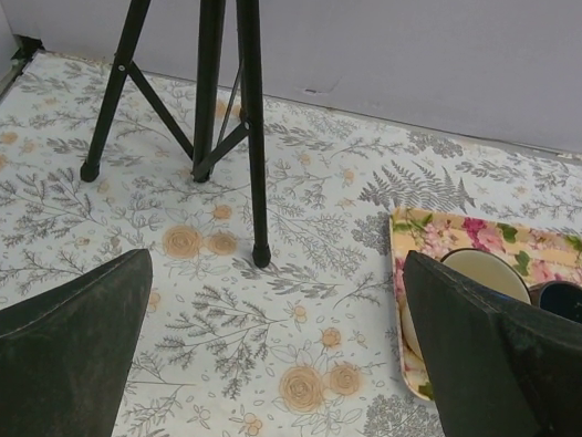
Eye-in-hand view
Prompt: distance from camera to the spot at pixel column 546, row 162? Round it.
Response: 63 centimeters.

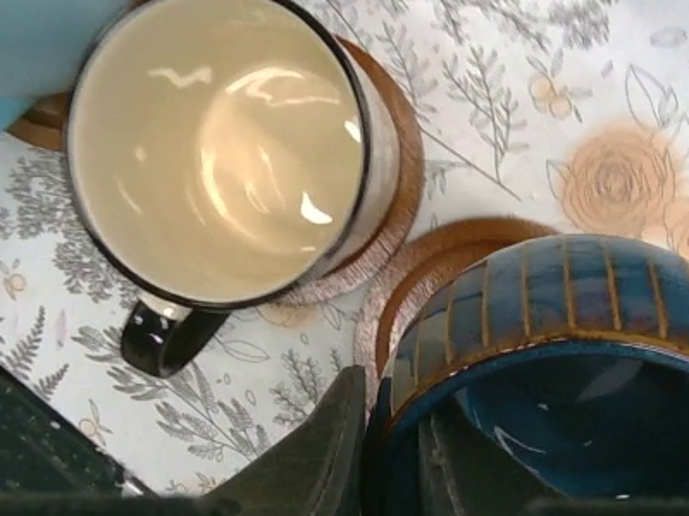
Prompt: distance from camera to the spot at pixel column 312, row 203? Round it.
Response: 27 centimeters.

